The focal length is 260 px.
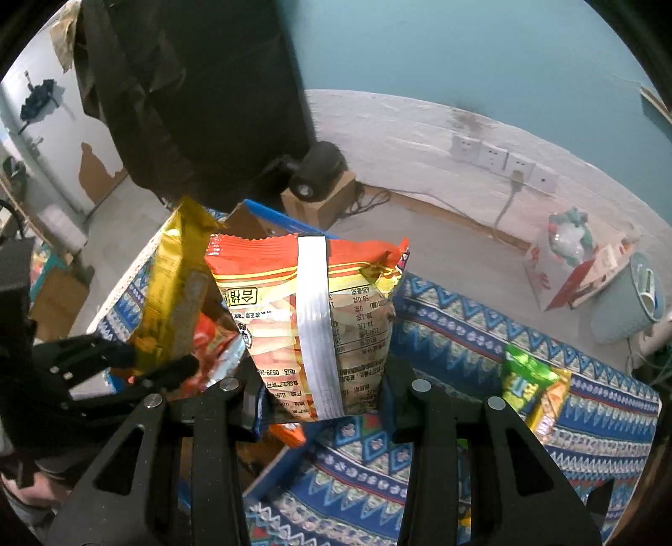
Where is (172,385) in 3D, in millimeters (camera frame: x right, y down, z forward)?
(-104, 77, 141)

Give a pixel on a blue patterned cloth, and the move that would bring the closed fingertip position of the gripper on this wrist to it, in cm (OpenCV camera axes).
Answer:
[461,335], offset (16.7, 4.2, 15.3)

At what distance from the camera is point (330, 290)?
0.081 meters

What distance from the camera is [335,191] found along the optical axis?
87.7cm

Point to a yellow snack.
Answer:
(550, 402)

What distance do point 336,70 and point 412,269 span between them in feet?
2.235

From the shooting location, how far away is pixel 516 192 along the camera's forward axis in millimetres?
607

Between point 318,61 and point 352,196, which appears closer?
point 318,61

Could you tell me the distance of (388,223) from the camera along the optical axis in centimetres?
89.6

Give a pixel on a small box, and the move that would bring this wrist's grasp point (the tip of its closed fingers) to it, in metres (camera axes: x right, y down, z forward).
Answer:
(323, 211), offset (-0.008, -0.243, 0.732)

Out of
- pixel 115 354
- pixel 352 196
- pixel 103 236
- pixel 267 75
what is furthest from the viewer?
pixel 103 236

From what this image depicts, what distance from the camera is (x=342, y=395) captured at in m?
0.083

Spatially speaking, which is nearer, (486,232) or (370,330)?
(370,330)

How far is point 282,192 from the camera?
89.9 cm

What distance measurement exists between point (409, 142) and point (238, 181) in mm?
544

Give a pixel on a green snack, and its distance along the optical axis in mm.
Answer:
(523, 377), 198 mm

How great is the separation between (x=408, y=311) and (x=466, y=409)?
0.814ft

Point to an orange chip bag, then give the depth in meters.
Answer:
[311,320], 0.076 meters

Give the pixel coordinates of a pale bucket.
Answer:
(630, 298)

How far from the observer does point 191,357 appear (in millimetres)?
167

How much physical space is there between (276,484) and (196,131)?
0.718m

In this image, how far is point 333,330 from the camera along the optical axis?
0.078 meters

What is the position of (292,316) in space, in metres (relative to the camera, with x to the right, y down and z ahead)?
(-0.010, 0.013, 0.078)
